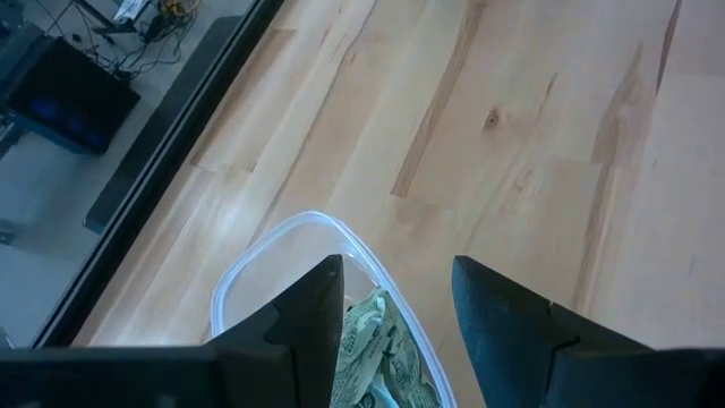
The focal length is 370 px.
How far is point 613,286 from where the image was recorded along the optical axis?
0.172 metres

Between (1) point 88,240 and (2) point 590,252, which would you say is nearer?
(2) point 590,252

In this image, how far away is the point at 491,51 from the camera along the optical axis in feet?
0.849

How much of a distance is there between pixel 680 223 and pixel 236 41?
1.276 feet

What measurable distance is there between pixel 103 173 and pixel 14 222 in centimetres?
75.5

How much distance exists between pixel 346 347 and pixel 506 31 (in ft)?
0.781

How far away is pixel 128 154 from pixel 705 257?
2.387m

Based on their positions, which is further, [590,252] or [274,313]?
[590,252]

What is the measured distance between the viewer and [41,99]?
6.112ft

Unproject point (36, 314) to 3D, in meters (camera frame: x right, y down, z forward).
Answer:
(-1.600, 0.520, 1.765)

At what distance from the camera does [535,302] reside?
75mm

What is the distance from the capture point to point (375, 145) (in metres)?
0.265

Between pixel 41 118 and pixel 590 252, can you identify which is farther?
pixel 41 118

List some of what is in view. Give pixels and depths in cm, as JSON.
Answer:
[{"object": "wide bin", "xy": [266, 255], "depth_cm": 26.4}]

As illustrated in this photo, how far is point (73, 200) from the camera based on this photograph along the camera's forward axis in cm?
206.0

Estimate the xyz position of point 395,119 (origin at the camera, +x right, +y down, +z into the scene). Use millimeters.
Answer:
(22, -64, 268)

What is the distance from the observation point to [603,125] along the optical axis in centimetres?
20.5

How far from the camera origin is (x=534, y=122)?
223mm
